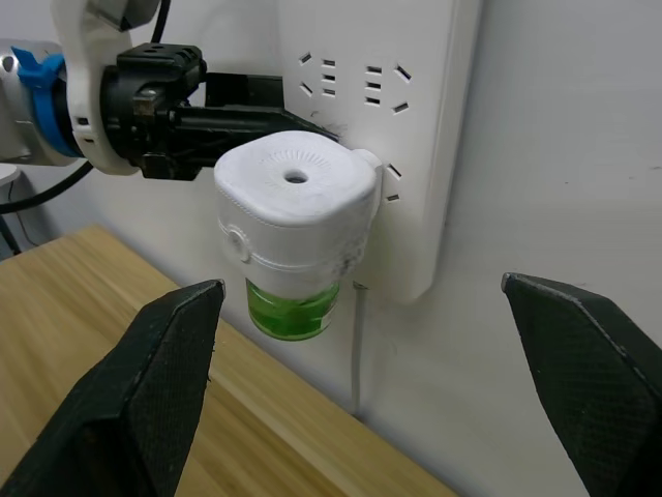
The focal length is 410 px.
What's the straight distance from the mosquito repellent heater seen at (294, 212) over to the surface at (147, 48)?
around 132 mm
Work out how far the mosquito repellent heater seen at (294, 212) is from the camera's viewpoint.
around 119 mm
Work out how far the surface at (622, 375) is from the surface at (562, 200).
around 118 mm
Depth of the surface at (622, 375) from the viewer?
around 63 mm
Estimate how far the surface at (198, 400) lies from the surface at (362, 442) in the physical scene.
around 293 mm
Does the camera see the surface at (469, 57) from a shorter distance than the surface at (562, 200)? Reply YES or NO.
YES
Guess how far the surface at (198, 400) is from the lens.
around 85 mm
How far apart, point to point, are the surface at (360, 99) and the surface at (469, 57)?
around 43 mm
